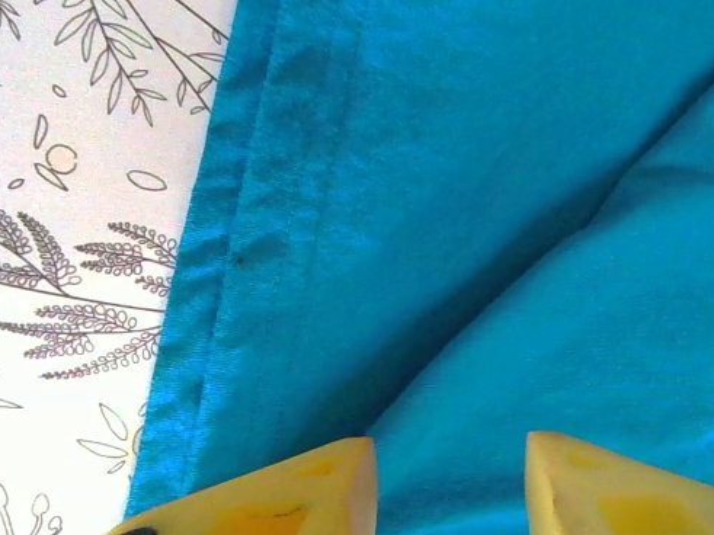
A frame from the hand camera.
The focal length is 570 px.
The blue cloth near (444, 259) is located 7 centimetres from the end effector's fingertips.
